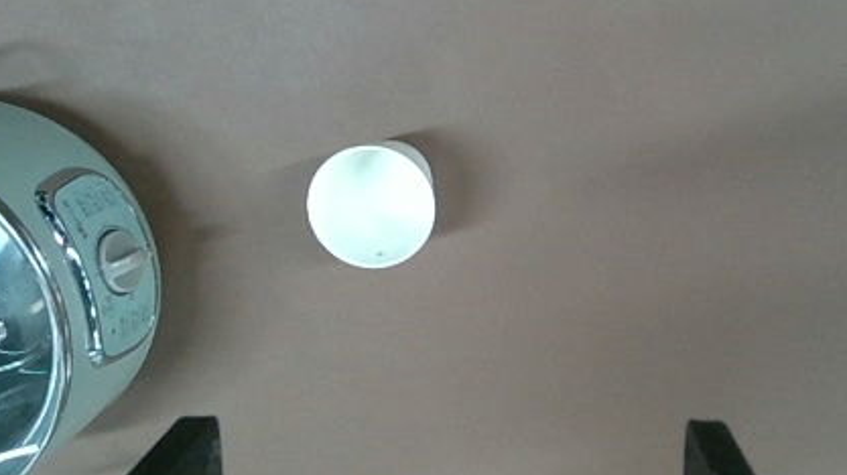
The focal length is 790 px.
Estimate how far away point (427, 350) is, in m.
0.58
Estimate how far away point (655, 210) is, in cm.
55.8
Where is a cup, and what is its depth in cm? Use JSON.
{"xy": [370, 201], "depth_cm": 50.6}
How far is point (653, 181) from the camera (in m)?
0.56
